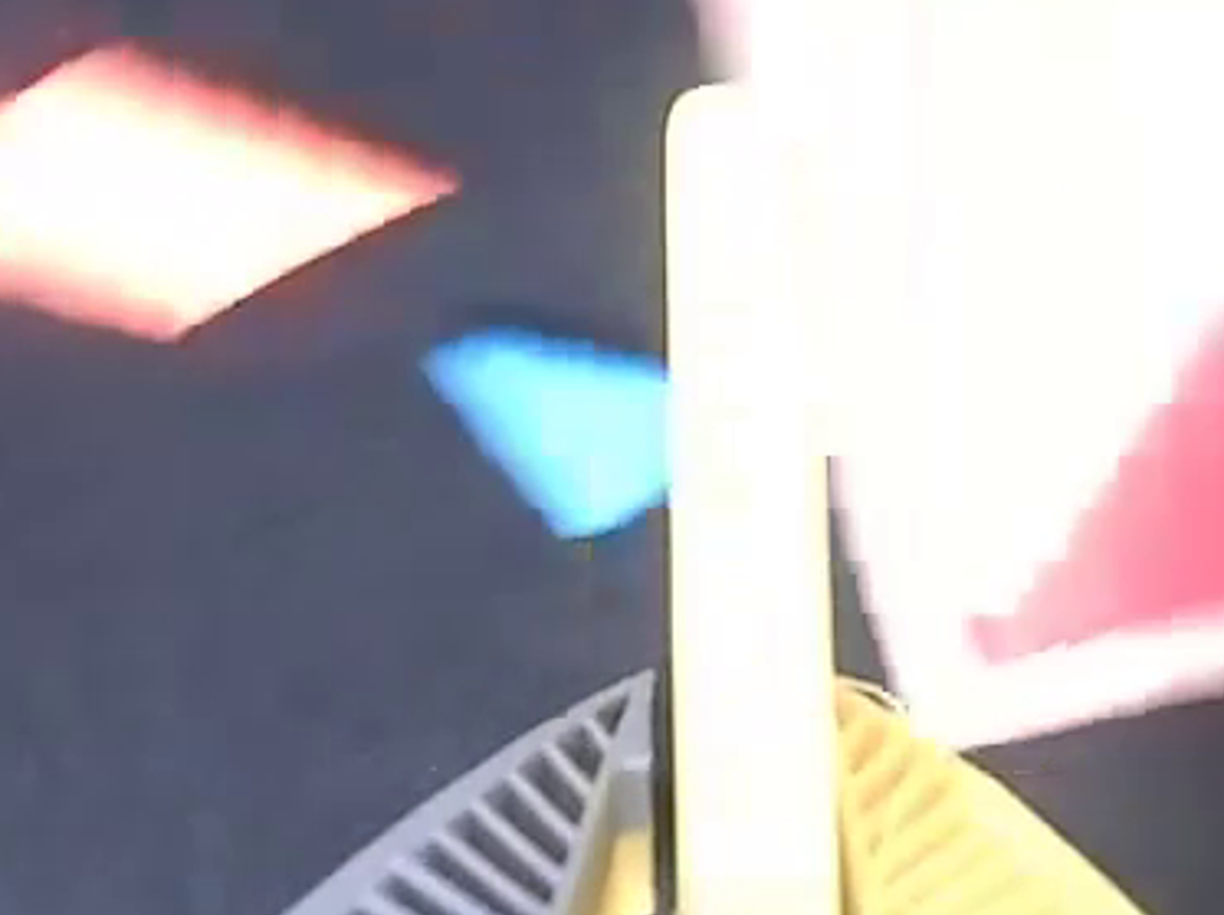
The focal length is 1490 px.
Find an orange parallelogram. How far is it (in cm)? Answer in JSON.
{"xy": [132, 214], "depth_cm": 19.8}
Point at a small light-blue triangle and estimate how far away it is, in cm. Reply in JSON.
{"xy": [559, 424], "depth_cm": 20.7}
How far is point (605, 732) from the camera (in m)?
0.116
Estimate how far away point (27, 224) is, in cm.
19.9
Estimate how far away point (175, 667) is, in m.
0.222
